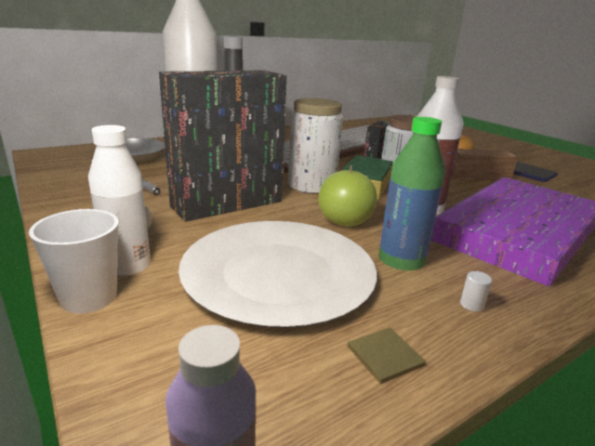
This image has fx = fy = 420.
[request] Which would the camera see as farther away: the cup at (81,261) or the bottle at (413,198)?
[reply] bottle
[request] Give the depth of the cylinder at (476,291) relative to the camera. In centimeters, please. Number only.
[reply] 42.5
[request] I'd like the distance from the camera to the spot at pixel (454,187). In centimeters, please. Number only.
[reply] 77.6
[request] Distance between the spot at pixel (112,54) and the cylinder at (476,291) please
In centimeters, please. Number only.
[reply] 81.8
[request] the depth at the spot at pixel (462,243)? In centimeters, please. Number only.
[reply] 54.4
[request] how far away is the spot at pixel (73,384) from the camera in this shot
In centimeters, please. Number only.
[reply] 32.3
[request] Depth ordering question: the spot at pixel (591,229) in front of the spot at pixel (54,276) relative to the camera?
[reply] nope
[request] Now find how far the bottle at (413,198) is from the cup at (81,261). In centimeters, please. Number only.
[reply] 33.5
